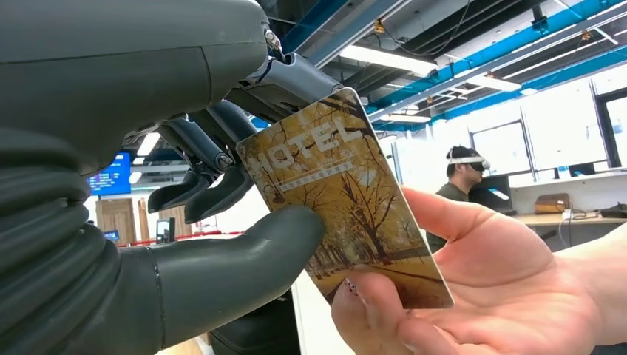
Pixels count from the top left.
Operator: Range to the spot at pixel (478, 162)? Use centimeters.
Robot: Roughly 208.9cm.
